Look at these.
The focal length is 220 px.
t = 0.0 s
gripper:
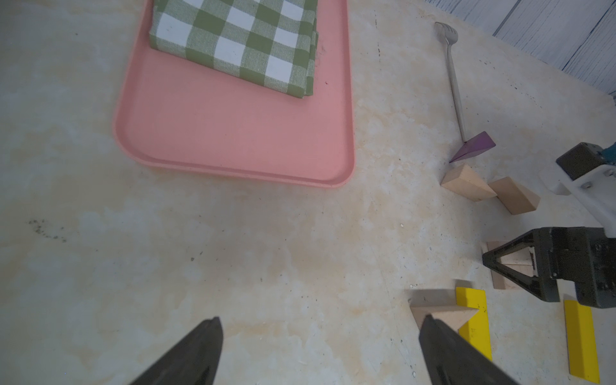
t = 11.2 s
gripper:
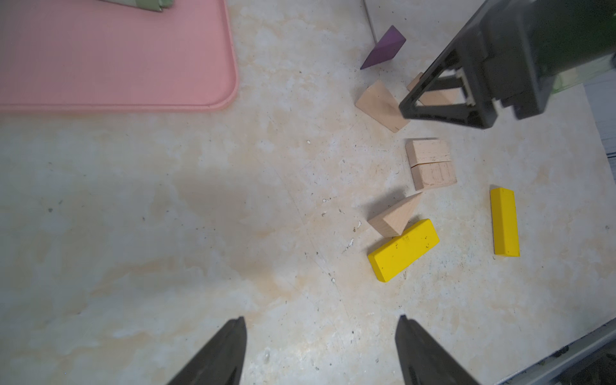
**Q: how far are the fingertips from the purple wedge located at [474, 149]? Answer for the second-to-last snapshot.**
12.6in

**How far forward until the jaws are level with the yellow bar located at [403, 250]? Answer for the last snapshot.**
4.9in

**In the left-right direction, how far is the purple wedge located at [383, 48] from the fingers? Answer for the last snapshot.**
Right by 3.5in

